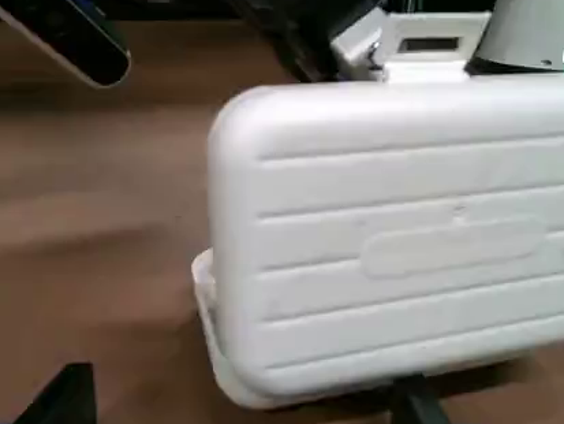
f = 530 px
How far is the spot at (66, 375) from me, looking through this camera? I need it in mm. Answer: 131mm
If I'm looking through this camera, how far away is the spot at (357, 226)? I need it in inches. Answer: 4.6in
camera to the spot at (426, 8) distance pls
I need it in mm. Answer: 1257mm
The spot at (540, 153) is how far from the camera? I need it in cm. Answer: 12.2cm
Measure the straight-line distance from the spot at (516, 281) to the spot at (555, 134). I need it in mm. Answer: 36mm
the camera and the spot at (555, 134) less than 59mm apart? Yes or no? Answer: No
